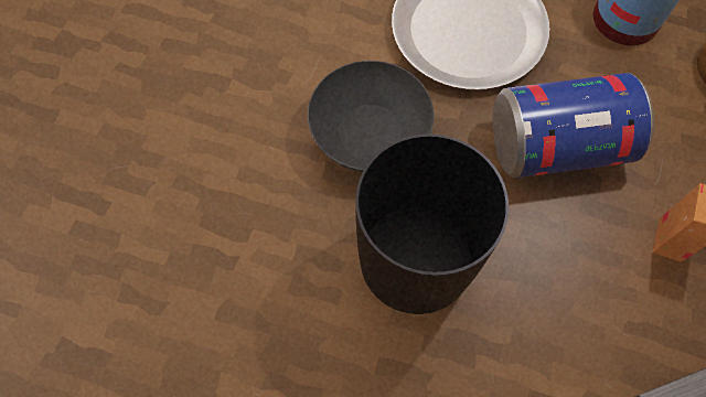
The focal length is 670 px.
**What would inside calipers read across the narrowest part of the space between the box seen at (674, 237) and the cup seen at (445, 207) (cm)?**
14 cm

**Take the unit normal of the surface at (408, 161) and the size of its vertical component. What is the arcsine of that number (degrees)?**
1°

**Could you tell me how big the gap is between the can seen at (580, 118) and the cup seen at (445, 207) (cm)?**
5 cm

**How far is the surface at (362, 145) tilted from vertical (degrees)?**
90°

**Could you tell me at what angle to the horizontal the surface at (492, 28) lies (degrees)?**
0°

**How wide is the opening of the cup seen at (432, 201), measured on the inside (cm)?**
10 cm

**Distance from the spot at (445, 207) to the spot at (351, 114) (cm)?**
12 cm

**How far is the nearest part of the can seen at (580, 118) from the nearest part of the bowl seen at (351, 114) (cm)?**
5 cm

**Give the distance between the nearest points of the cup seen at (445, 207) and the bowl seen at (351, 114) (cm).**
2 cm

